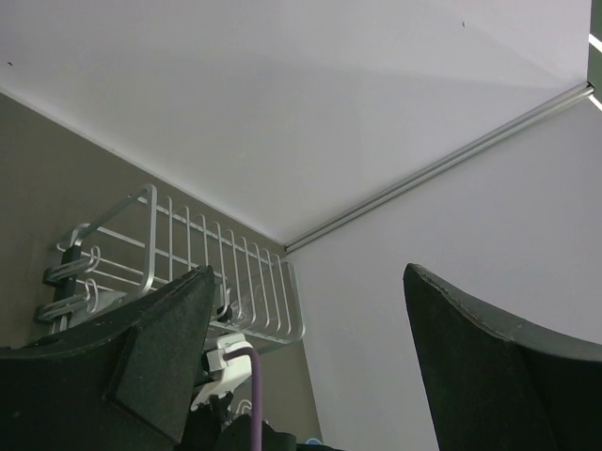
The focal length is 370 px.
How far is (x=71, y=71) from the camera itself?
0.642 meters

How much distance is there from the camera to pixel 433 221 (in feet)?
3.310

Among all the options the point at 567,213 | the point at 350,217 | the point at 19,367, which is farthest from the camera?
the point at 350,217

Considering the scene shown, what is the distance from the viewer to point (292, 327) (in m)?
1.036

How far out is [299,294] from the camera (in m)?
1.168

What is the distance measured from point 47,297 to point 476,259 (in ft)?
2.900

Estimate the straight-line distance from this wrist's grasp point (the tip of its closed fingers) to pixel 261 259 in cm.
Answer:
92.3

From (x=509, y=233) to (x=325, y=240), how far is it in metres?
0.527

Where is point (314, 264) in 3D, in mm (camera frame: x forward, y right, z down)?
(1184, 28, 124)

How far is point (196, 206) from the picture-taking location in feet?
3.062

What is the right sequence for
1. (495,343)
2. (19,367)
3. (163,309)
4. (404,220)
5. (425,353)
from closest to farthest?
(19,367) < (495,343) < (163,309) < (425,353) < (404,220)

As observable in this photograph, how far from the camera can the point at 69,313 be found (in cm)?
45.0

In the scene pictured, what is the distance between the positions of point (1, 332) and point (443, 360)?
560 millimetres

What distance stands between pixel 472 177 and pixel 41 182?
3.188 feet

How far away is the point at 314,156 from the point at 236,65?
314 millimetres

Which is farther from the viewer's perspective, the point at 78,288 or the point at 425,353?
the point at 78,288

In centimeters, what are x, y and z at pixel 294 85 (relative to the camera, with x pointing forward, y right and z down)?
(74.7, -2.2, -28.8)

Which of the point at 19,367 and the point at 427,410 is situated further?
the point at 427,410

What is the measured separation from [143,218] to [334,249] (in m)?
0.596

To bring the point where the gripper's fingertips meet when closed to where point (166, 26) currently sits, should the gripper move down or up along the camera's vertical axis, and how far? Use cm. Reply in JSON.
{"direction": "up", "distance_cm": 35.3}

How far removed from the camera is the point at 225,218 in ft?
3.348

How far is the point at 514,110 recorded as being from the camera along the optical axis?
3.057ft

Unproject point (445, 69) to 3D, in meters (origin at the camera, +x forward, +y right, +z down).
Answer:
(0.787, 0.301, -0.337)

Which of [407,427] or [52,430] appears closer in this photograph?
[52,430]

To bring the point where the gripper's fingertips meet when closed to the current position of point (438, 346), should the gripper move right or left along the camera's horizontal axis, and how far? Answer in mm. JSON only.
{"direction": "right", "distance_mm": 38}

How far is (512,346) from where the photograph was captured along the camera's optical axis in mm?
70

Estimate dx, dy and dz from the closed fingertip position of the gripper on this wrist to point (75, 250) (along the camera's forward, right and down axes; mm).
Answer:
(352, -318, 14)
